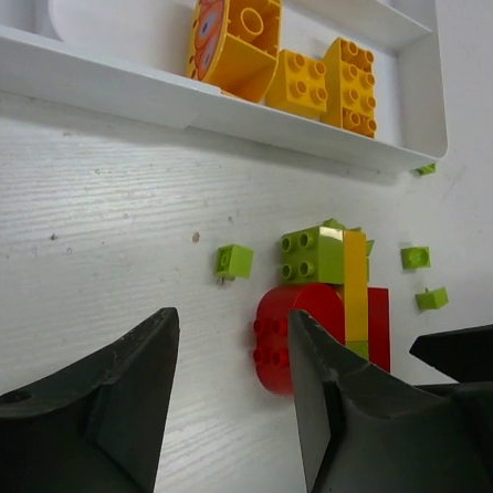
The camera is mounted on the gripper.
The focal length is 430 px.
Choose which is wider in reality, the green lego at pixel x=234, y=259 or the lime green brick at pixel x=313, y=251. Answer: the lime green brick
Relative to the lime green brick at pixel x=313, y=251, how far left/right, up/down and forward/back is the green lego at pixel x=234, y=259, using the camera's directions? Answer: 4.3 centimeters to the left / 0.5 centimeters down / 1.5 centimeters back
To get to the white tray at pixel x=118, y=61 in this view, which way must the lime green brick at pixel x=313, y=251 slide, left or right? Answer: left
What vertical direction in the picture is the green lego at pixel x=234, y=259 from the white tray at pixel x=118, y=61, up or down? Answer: down
